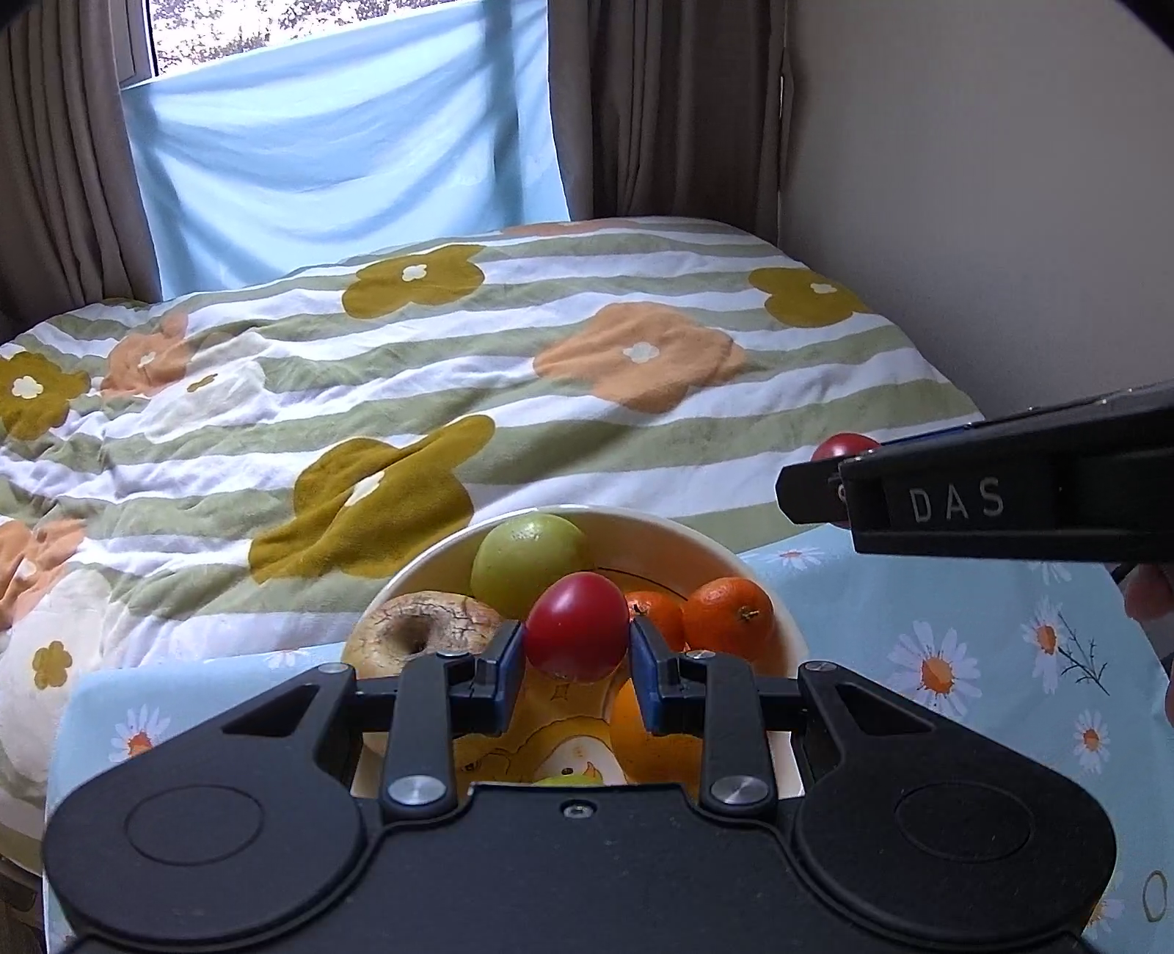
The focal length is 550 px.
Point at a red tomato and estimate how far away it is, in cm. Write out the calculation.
Pixel: (577, 627)
Opposite edges: (575, 572), (575, 680)
Apparent size = 680 − 572 = 108 px
Actual size ≈ 3.1 cm
Distance = focal length × actual size ÷ apparent size = 550 × 3.1 ÷ 108 = 15.8 cm
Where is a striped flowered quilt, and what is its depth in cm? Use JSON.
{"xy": [218, 472], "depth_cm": 62.5}
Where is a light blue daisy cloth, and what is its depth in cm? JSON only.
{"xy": [1029, 654], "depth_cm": 23.4}
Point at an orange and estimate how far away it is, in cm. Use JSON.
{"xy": [727, 614], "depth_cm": 21.3}
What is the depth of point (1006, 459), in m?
0.06
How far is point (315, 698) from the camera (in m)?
0.09
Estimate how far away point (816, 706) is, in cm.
8.4
